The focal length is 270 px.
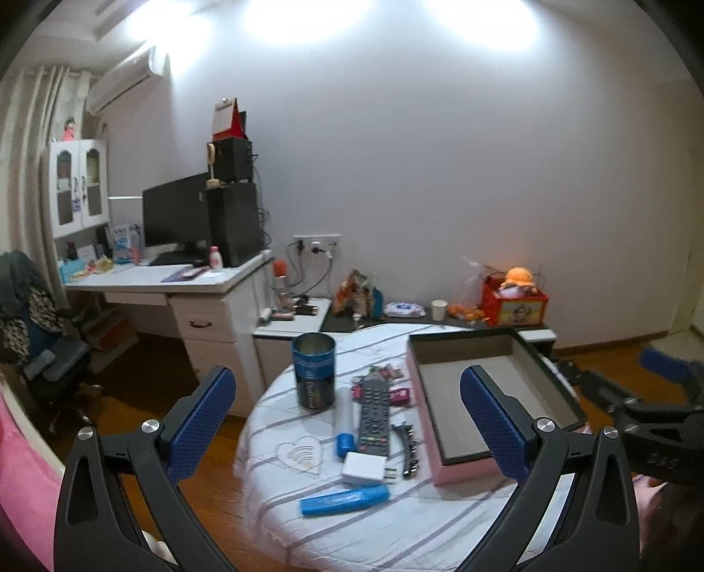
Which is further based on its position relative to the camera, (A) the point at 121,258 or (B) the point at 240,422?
(A) the point at 121,258

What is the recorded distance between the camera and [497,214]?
1222 millimetres

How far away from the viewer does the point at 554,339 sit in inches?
41.48

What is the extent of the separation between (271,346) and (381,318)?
1.822 feet

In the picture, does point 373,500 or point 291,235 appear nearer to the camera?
point 373,500

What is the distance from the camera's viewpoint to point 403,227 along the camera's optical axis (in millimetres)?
1327

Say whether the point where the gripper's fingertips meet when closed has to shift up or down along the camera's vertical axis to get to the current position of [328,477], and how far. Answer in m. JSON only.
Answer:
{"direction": "down", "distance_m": 0.204}

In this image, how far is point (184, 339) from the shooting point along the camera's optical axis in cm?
107.6

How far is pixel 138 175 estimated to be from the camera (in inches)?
54.59

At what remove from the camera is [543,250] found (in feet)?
4.056

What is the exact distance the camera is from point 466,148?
3.717 ft

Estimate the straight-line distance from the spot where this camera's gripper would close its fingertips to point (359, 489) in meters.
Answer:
0.240

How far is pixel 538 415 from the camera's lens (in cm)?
32.6

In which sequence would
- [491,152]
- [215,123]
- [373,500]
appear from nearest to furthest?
[373,500]
[215,123]
[491,152]

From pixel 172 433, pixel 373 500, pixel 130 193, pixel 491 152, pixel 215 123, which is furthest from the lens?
pixel 130 193

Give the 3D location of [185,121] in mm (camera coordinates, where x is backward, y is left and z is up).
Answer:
(-1229, 997, 1042)

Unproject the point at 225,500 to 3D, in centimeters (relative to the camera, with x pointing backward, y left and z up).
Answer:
(-77.4, 48.8, -86.6)

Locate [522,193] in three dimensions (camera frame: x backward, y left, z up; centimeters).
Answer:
(-115.9, -94.5, 50.9)

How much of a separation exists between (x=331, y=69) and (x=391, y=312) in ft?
4.353

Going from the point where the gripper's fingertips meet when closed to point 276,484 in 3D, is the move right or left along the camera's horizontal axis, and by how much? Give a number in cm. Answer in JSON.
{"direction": "left", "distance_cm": 8.6}

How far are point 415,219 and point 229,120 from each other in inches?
40.70

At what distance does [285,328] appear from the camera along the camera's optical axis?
48.64 inches

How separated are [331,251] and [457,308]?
0.739 meters

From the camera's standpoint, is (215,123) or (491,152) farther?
(491,152)

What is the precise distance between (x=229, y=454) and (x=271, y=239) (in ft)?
3.752

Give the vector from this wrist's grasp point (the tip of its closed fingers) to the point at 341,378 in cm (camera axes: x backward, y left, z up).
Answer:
(-34.9, 0.7, -12.9)

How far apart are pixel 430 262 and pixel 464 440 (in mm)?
1141
